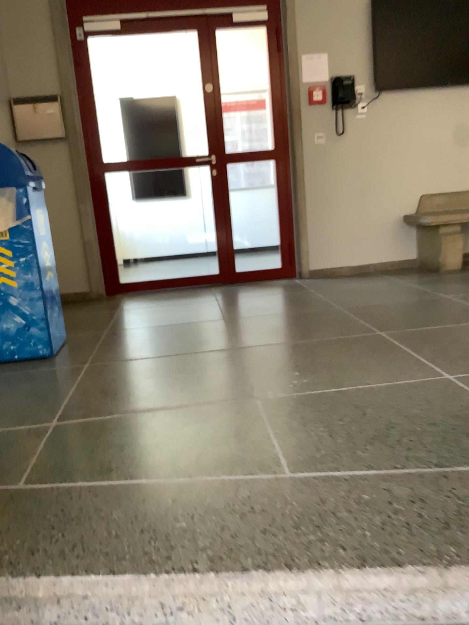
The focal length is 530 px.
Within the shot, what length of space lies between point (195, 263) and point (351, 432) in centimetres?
328

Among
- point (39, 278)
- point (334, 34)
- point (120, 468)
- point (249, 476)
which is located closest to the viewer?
point (249, 476)

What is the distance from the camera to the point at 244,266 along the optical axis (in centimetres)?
480

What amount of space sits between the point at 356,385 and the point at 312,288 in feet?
6.72

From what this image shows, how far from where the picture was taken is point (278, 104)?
436 cm

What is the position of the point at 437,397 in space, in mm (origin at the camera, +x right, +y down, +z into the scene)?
(683, 310, 1762)

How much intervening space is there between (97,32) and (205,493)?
3997mm

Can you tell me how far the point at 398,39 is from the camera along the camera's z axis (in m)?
4.27

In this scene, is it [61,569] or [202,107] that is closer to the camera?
[61,569]

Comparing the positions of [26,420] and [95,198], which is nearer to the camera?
[26,420]

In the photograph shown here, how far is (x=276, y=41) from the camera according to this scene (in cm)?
426

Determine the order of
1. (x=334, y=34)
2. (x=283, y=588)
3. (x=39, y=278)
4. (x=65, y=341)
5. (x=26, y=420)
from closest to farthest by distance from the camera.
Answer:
(x=283, y=588) < (x=26, y=420) < (x=39, y=278) < (x=65, y=341) < (x=334, y=34)

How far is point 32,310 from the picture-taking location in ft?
8.66

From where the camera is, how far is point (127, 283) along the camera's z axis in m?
4.49

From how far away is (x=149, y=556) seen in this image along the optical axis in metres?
1.10

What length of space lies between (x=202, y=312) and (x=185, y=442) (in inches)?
72.3

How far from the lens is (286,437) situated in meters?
1.59

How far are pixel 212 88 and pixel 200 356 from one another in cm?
274

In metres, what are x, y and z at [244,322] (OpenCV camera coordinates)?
(0.06, 0.10, 3.04)

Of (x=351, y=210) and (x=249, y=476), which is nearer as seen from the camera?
(x=249, y=476)

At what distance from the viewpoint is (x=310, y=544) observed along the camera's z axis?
1.09 m

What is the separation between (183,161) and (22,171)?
79.4 inches

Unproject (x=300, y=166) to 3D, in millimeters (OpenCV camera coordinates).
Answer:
(561, -1168, 4395)
